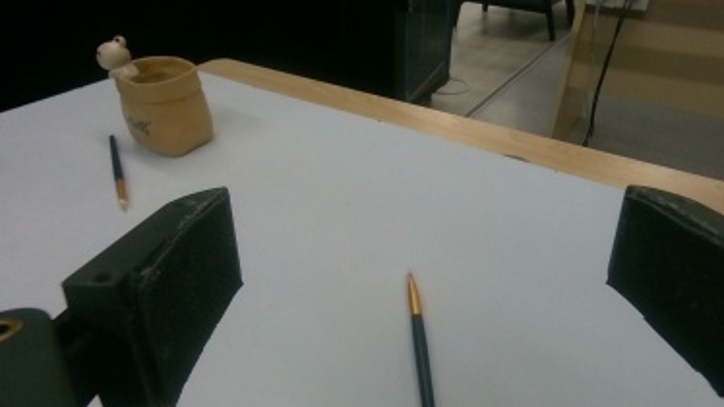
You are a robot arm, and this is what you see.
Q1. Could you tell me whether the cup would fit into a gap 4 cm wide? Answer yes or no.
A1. no

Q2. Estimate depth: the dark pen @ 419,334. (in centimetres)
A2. 25 cm

